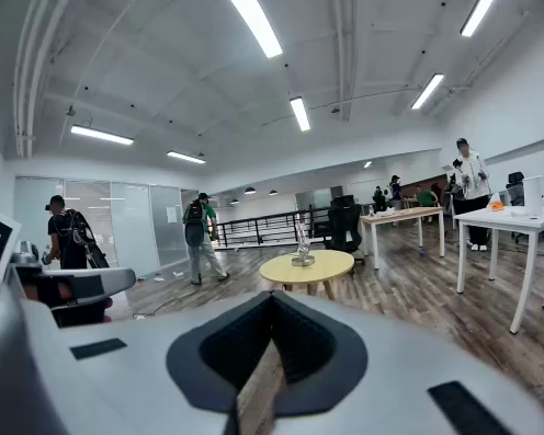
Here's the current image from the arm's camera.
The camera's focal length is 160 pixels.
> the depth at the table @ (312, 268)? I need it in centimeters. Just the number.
92.4
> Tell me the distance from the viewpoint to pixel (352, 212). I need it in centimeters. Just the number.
225.0
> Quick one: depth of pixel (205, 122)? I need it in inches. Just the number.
152.5
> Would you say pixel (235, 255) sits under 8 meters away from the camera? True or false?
True
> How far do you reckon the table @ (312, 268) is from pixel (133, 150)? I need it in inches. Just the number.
210.6
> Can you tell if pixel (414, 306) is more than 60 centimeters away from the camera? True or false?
True
